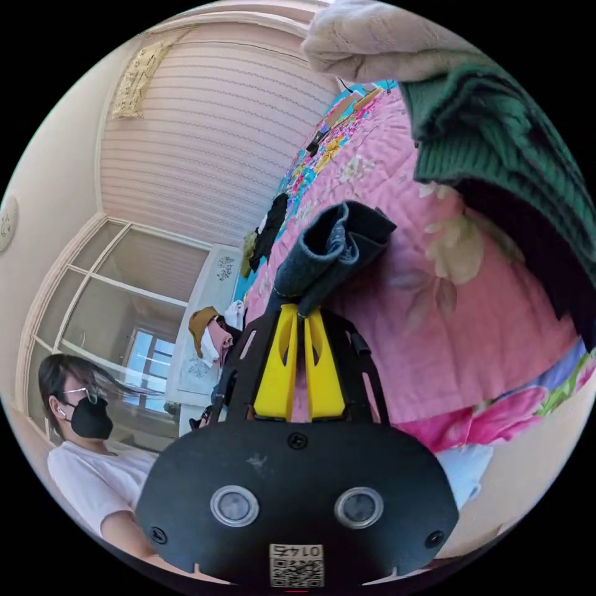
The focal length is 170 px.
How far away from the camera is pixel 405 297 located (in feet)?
0.669

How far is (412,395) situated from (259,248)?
1.294 m

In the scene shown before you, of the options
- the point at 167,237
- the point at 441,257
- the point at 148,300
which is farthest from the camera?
the point at 167,237

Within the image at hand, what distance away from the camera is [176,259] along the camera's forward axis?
7.170 feet

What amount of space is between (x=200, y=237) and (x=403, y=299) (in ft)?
8.506

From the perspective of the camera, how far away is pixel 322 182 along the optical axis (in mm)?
584

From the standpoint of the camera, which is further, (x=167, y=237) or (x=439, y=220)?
(x=167, y=237)

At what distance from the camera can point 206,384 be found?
1.371 m

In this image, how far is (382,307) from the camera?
9.19 inches

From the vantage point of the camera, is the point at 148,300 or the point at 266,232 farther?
the point at 148,300

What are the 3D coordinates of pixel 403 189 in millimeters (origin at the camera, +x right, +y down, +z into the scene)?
(190, -204, 237)

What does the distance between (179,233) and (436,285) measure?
8.958 feet

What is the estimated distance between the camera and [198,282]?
6.065 feet

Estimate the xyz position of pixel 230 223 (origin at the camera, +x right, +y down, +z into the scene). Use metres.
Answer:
(-0.880, -1.038, 2.024)

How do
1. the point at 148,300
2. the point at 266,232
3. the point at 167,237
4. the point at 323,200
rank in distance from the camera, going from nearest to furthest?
1. the point at 323,200
2. the point at 266,232
3. the point at 148,300
4. the point at 167,237

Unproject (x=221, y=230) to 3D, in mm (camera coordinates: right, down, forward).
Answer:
(-1026, -982, 2088)

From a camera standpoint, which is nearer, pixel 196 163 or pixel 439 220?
pixel 439 220

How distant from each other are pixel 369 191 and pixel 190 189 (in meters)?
2.126

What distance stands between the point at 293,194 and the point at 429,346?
111.1 centimetres

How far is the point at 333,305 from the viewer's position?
33.2 cm

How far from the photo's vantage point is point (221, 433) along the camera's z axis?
0.044 metres

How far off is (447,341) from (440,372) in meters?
0.035

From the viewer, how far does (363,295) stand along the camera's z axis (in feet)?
0.891
